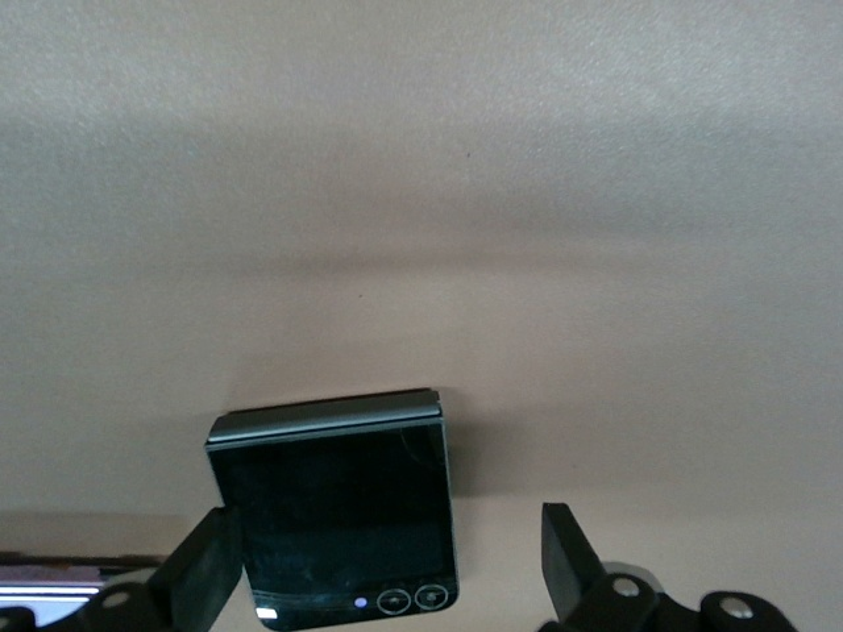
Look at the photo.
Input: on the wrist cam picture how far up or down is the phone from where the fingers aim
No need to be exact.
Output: up 10 millimetres
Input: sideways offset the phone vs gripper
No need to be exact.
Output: left 17 millimetres
